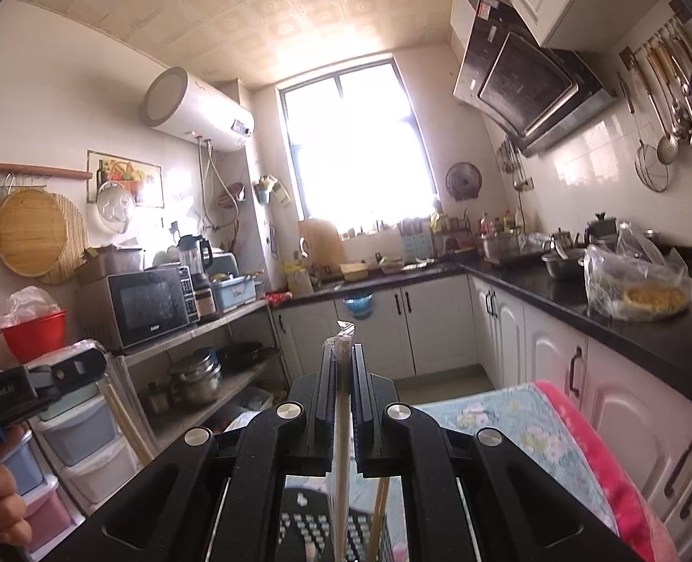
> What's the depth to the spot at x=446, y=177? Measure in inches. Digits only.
82.1
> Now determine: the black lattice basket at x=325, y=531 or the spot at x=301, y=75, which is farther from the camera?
spot at x=301, y=75
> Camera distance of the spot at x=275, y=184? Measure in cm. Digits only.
226.6
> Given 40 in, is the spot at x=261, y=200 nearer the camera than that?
No
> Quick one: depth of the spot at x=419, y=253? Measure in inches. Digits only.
84.5
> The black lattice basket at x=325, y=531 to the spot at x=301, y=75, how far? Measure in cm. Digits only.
299.9
